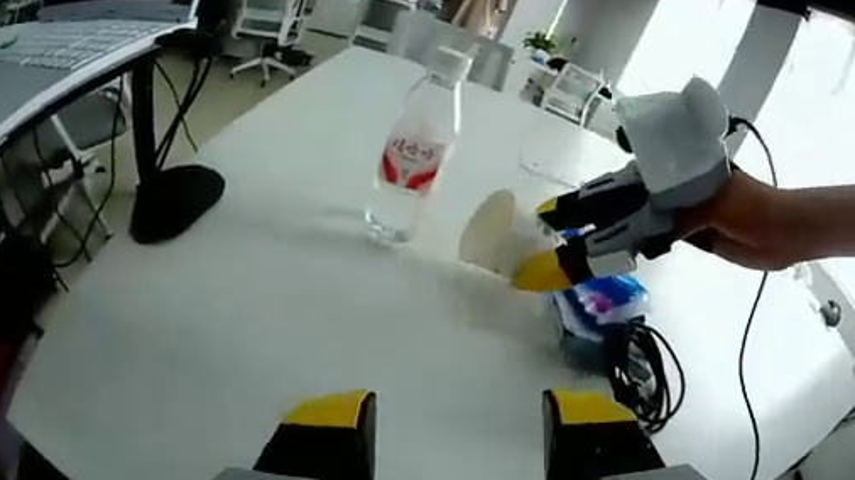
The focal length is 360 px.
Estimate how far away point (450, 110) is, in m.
0.259
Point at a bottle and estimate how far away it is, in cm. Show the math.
Location: (421, 139)
Endpoints: (390, 132), (447, 157)
Span in pixels = √((447 - 390)² + (157 - 132)²) = 62 px
Physical span ≈ 4.8 cm
Distance = focal length × physical span / span in pixels = 360 × 4.8 / 62 = 27.9 cm
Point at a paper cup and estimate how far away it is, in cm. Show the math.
Location: (504, 235)
Endpoints: (478, 265), (531, 213)
Span in pixels = √((531 - 478)² + (265 - 213)²) = 74 px
Physical span ≈ 5.8 cm
Distance = focal length × physical span / span in pixels = 360 × 5.8 / 74 = 28.2 cm
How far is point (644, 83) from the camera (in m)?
3.697
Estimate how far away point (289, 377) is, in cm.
18.8
